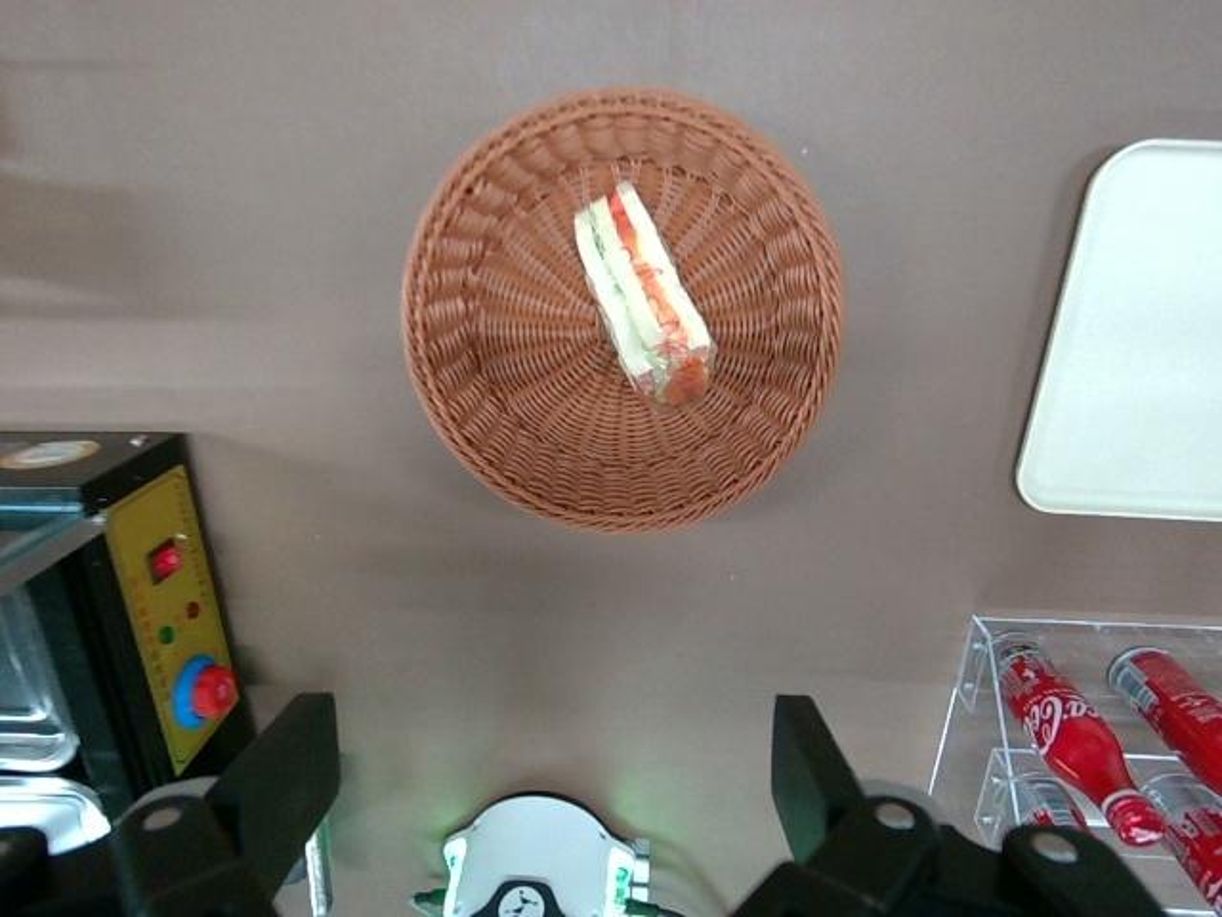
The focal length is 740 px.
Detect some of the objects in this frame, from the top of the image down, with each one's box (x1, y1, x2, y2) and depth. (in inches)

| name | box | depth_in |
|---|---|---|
| brown wicker basket | [403, 90, 842, 531] | 21.5 |
| white tray | [1018, 139, 1222, 522] | 21.7 |
| wrapped sandwich | [575, 181, 716, 405] | 16.5 |
| clear plastic bin | [930, 617, 1222, 915] | 26.2 |
| red soda bottle | [993, 632, 1163, 846] | 20.3 |
| red soda bottle | [1107, 648, 1222, 793] | 21.6 |
| red soda bottle | [1012, 772, 1090, 833] | 21.7 |

